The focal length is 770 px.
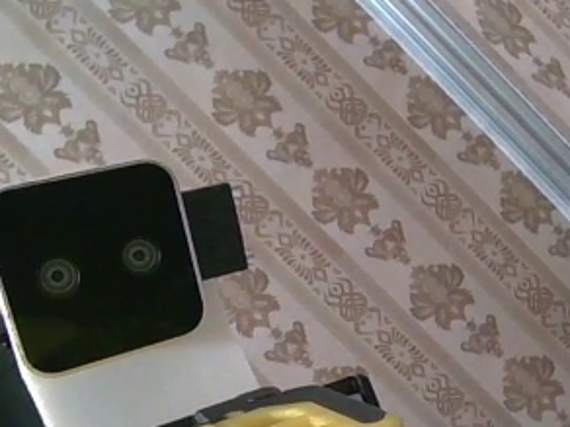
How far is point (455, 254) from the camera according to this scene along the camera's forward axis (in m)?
0.765

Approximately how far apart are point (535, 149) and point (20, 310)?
681 millimetres

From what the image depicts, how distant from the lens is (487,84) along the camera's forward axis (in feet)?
2.534

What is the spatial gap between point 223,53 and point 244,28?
0.112 ft

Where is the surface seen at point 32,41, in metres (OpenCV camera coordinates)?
(-0.232, -0.157, 0.759)

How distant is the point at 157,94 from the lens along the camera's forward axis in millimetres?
764

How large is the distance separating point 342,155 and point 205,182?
137mm

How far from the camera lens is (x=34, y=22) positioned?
76.2 centimetres

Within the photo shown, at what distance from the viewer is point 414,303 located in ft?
2.467

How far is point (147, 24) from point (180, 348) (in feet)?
2.087

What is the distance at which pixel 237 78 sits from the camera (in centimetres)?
77.5

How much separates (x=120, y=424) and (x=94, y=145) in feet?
1.960

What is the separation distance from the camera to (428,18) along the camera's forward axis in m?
0.776

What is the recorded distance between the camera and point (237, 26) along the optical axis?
0.784 m

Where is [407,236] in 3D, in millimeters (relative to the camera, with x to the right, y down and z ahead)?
(123, 24, 764)

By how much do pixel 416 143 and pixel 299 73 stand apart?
0.136 meters

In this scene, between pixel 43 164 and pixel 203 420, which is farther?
pixel 43 164

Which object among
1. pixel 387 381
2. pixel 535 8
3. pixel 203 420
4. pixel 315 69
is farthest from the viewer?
pixel 315 69

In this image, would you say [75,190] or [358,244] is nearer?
[75,190]

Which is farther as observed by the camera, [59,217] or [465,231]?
[465,231]

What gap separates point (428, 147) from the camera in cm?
78.3

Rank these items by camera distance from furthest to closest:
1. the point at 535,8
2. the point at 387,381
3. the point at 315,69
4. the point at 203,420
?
the point at 315,69
the point at 387,381
the point at 535,8
the point at 203,420

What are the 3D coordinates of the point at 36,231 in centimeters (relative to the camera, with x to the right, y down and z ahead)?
(-5.3, 0.4, 17.2)
